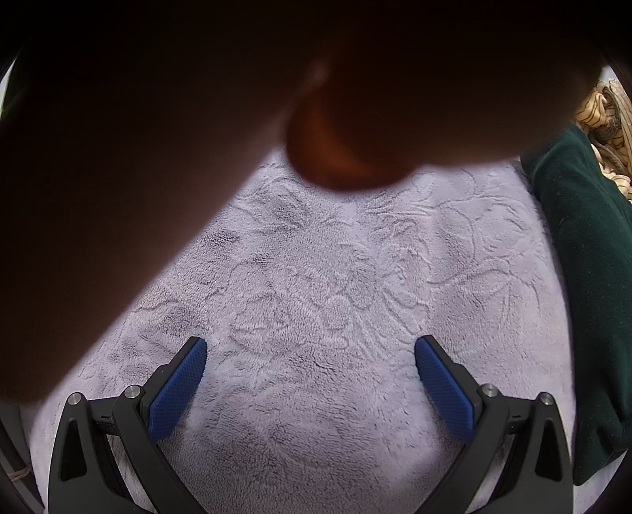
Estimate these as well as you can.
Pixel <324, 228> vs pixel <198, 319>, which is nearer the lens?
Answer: Pixel <198, 319>
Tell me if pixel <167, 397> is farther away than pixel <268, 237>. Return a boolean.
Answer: False
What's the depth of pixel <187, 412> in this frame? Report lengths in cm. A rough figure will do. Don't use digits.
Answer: Nine centimetres
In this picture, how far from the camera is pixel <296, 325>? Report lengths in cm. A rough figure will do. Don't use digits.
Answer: Eleven centimetres
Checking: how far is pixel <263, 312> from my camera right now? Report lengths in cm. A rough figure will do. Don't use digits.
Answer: Eleven centimetres
